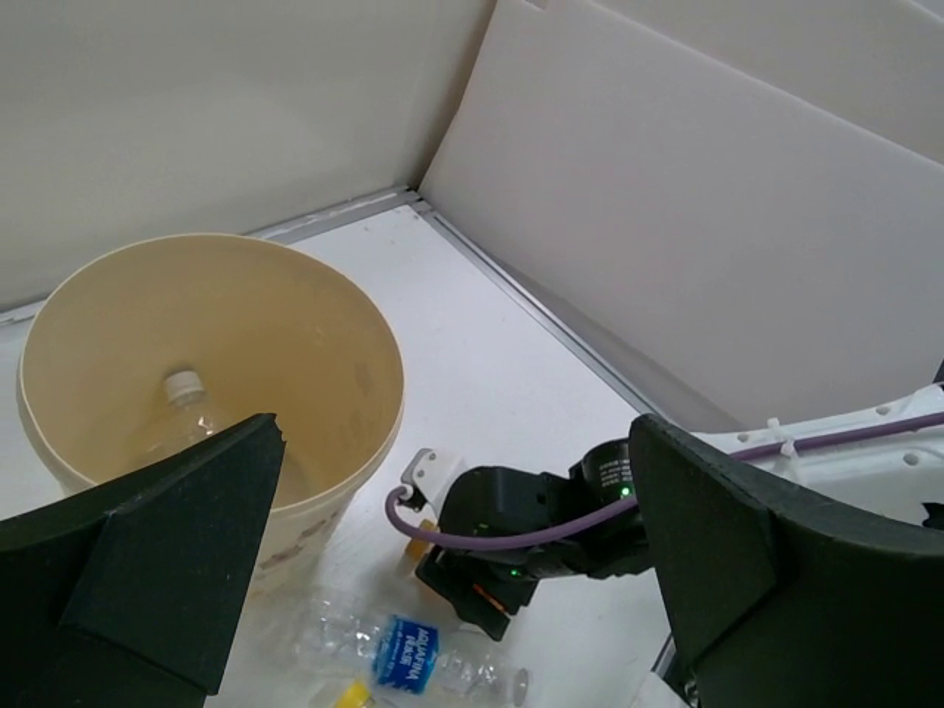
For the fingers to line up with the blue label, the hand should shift 5 cm left.
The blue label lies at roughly 48 cm from the camera.
